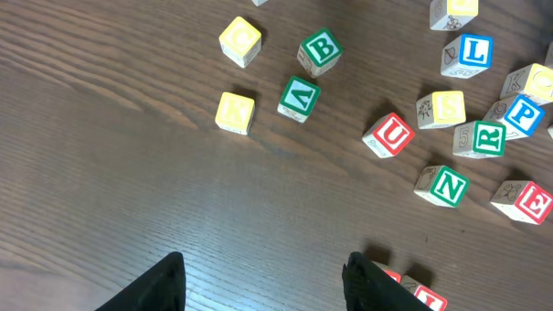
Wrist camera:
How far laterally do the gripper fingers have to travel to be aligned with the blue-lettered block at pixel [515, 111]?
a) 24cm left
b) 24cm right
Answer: b)
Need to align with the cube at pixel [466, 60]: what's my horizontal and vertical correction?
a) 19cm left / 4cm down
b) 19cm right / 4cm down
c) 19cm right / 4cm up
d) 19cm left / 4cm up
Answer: c)
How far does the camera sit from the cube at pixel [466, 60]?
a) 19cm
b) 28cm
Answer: b)
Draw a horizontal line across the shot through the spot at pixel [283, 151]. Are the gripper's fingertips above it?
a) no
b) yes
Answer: a)
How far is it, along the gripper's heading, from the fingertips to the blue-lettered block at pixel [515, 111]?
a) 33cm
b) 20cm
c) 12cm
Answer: b)
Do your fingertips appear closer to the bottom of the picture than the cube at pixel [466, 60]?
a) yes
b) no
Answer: a)
